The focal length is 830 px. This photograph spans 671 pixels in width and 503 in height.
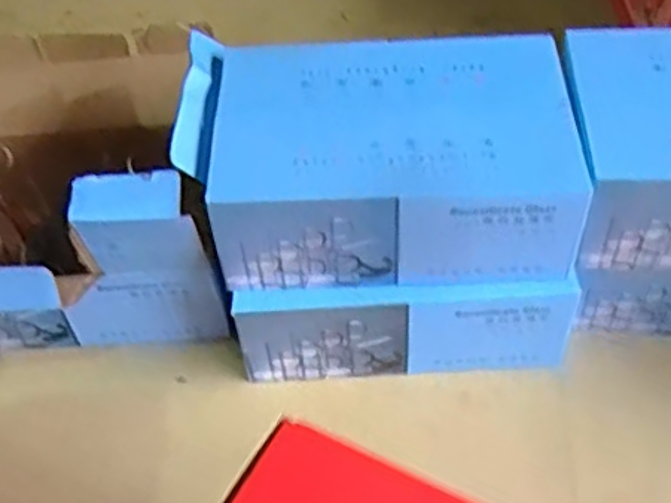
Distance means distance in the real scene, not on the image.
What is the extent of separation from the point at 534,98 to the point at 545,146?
56 millimetres

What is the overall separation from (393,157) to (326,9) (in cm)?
57.9

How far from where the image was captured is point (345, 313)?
708 millimetres

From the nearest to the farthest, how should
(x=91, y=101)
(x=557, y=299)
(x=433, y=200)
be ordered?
(x=433, y=200)
(x=557, y=299)
(x=91, y=101)

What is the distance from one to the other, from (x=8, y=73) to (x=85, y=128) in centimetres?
11.7

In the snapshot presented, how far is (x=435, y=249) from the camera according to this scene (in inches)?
26.34

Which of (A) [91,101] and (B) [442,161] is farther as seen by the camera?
(A) [91,101]

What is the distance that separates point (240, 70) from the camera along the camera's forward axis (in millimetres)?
728

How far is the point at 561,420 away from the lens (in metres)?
0.739

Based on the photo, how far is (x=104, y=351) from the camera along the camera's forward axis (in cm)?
81.2

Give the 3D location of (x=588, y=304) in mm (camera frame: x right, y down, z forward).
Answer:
(234, 49, 766)

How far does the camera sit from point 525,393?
2.491ft

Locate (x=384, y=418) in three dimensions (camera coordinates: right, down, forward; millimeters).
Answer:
(45, 152, 754)

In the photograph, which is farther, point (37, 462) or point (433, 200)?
point (37, 462)

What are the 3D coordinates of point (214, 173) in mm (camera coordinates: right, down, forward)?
(-93, -60, 649)

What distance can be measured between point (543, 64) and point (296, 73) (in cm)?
21.3

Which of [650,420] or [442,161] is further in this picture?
[650,420]

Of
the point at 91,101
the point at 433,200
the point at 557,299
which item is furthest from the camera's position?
the point at 91,101

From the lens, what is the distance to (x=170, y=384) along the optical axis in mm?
789

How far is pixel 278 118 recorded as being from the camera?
68.5cm

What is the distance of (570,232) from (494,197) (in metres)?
0.070

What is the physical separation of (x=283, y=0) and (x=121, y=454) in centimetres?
67.9

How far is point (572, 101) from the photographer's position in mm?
682
